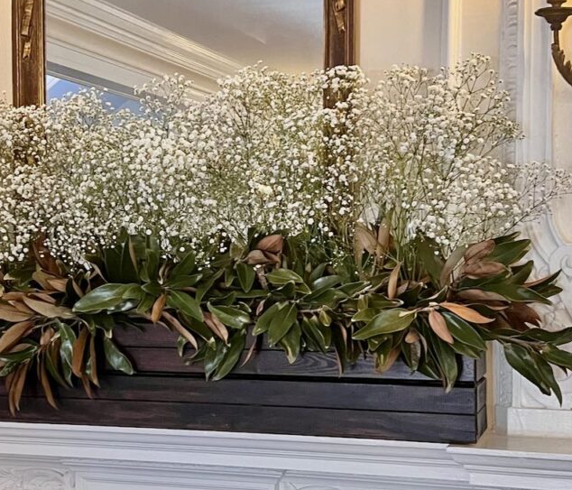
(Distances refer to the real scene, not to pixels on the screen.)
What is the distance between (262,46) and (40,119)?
51cm

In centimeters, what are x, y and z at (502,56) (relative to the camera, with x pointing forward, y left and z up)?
(192, -44, 38)

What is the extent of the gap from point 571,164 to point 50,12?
1.23 metres

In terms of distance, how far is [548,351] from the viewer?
1683 millimetres

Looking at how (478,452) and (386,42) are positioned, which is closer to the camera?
(478,452)

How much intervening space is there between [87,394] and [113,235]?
32 cm

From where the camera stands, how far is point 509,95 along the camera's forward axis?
6.20 feet

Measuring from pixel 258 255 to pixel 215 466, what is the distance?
1.43 ft

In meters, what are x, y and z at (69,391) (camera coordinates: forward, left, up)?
(1.88, 0.44, -0.29)

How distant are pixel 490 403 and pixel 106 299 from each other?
0.79 m

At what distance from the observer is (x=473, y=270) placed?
164 cm

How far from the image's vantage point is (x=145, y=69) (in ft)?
6.86

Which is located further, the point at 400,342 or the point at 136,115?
the point at 136,115

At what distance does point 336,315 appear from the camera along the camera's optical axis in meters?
1.70

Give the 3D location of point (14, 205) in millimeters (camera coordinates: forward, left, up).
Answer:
(1850, 544, 79)

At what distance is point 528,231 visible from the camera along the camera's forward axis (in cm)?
186

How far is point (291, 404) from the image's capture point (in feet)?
5.78

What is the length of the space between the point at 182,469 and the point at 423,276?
0.63 m

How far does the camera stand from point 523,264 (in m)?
1.75

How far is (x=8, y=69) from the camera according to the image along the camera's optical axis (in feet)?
7.32
